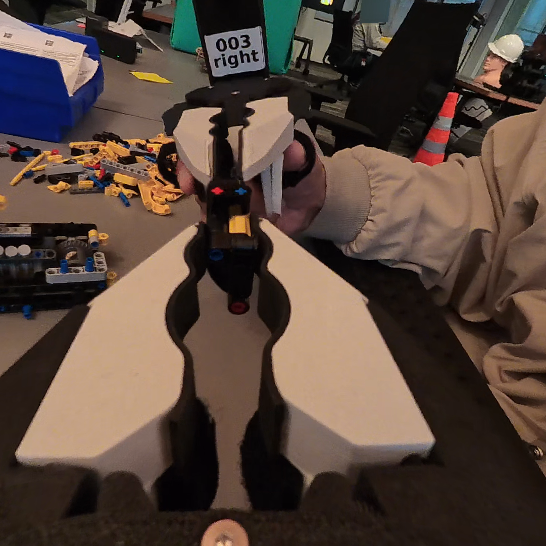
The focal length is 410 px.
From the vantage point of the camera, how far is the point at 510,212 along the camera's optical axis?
38.1cm

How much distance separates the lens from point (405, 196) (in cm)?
39.9

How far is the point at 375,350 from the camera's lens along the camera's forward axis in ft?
0.281

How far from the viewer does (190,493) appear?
206 mm

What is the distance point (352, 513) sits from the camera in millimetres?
59

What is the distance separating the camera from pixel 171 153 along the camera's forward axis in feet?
1.527

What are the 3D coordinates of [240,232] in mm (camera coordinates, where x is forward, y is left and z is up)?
(124, 11, 13)

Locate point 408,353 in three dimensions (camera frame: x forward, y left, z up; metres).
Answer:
(0.086, -0.027, -0.016)

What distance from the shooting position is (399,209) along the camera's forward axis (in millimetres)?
395

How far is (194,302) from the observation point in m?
0.103

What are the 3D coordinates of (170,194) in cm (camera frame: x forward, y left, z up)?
(45.0, 11.9, 9.1)

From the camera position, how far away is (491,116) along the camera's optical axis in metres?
3.684
